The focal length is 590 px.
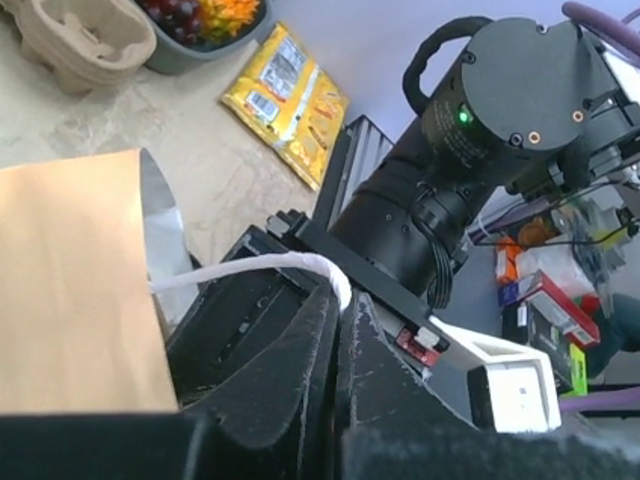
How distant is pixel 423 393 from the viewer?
8.3 cm

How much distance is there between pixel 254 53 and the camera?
2.747ft

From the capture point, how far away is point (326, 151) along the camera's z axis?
0.814 meters

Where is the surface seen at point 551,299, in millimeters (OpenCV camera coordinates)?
(401, 104, 995)

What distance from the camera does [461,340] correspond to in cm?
25.0

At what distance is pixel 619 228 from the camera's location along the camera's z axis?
108.7 centimetres

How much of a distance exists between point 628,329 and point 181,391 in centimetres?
212.0

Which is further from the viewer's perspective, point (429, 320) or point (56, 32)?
point (56, 32)

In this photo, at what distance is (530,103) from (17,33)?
20.98 inches

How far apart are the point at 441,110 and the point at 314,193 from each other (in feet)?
1.862

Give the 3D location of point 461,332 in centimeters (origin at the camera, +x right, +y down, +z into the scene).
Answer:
(6.1, 4.0, 25.2)

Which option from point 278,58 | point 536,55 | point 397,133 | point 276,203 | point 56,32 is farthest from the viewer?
point 397,133

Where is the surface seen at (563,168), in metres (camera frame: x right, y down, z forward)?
(0.126, -0.037, 0.292)

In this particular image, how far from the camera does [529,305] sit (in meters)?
0.985

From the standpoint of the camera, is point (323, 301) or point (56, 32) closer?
point (323, 301)

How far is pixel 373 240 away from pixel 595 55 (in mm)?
124

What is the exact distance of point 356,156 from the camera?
3.022 feet

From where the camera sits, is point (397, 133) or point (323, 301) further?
point (397, 133)

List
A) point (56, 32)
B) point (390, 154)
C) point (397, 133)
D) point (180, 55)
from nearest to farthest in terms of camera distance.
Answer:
1. point (390, 154)
2. point (56, 32)
3. point (180, 55)
4. point (397, 133)

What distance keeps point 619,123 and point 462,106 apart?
12.2 centimetres

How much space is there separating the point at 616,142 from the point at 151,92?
0.519 m

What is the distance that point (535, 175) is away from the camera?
29.9 centimetres

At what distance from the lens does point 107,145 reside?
596mm
